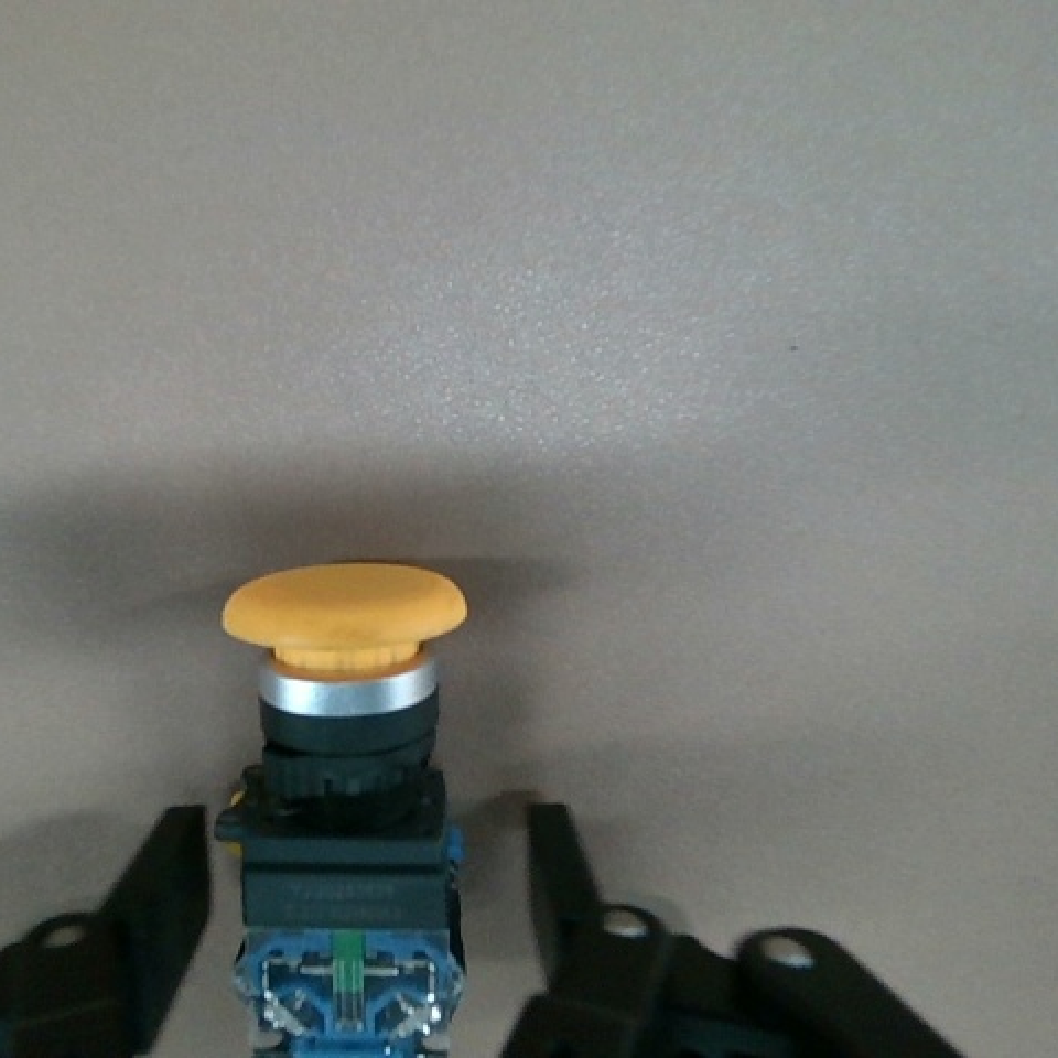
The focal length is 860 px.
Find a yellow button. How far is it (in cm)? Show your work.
Position in the image: (344, 618)
Edge pixels: (223, 620), (461, 620)
Apparent span = 461 − 223 = 238 px
True span ≈ 3.8 cm
Depth = focal length × true span / apparent span = 860 × 3.8 / 238 = 13.7 cm
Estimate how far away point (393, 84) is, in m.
0.147
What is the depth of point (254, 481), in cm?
15.5
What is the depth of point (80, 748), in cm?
16.1
